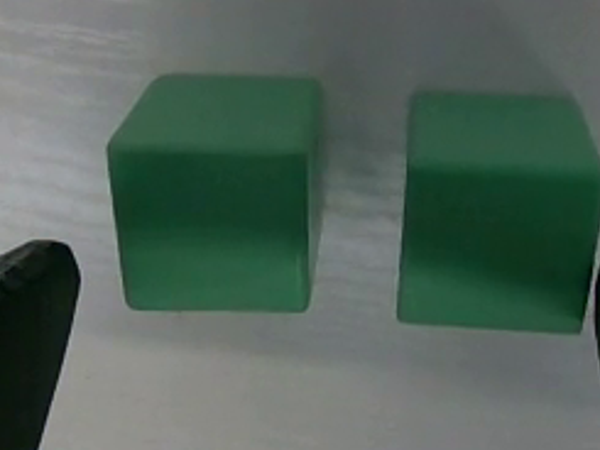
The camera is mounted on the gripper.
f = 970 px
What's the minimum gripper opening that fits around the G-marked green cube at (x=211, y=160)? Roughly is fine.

Probably around 3 cm.

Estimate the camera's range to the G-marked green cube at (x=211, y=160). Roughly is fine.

Maybe 14 cm.

